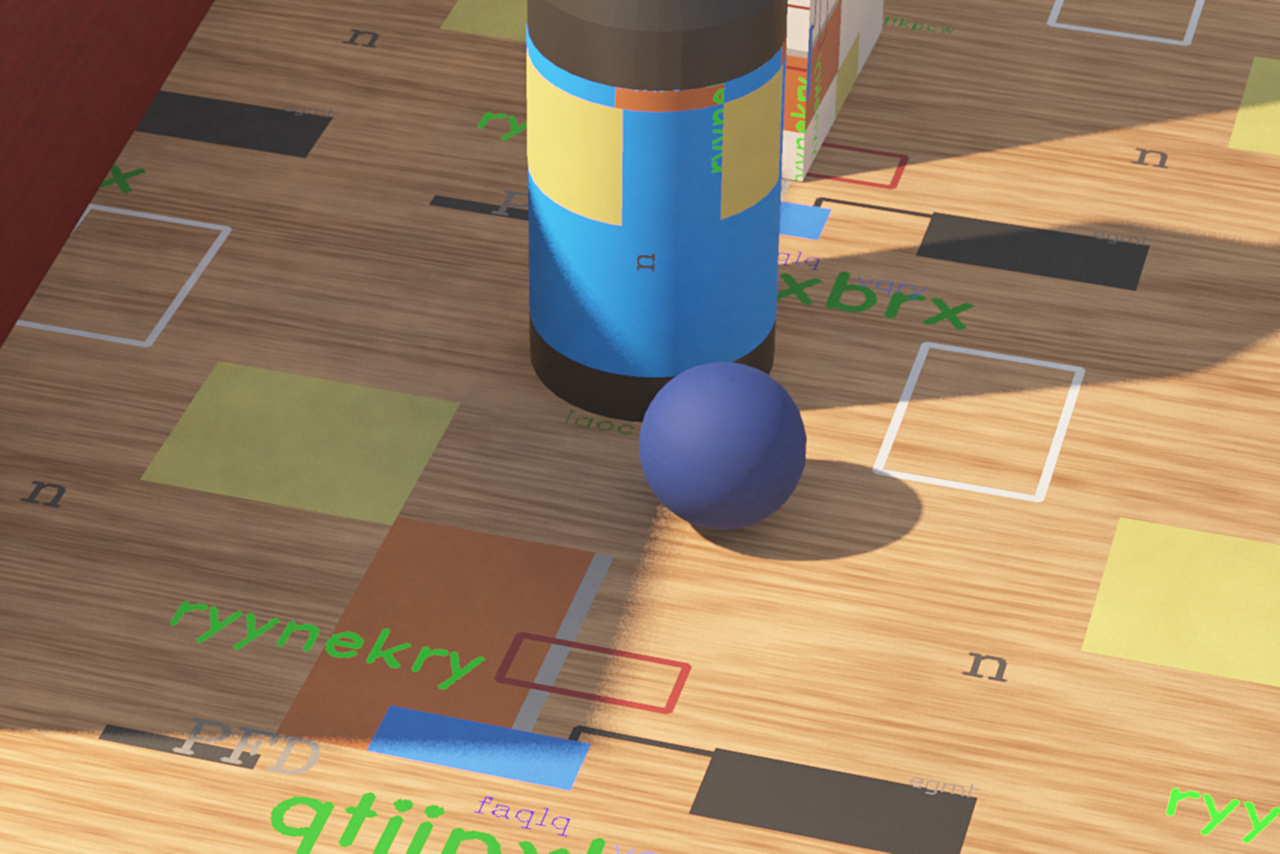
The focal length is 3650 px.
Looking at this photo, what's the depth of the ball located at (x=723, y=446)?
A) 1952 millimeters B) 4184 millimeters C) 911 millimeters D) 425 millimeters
C) 911 millimeters

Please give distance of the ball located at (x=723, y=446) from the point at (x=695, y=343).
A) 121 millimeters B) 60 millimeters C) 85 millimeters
B) 60 millimeters

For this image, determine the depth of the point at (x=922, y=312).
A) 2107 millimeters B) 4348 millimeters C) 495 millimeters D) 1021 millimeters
D) 1021 millimeters

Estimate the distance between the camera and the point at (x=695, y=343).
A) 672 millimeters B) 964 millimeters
B) 964 millimeters

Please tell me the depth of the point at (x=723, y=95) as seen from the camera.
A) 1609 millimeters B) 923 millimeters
B) 923 millimeters

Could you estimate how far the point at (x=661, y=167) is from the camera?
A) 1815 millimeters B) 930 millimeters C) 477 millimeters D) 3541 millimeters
B) 930 millimeters

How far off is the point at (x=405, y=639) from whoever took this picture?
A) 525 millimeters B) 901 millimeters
B) 901 millimeters

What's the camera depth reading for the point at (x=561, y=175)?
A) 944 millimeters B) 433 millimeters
A) 944 millimeters

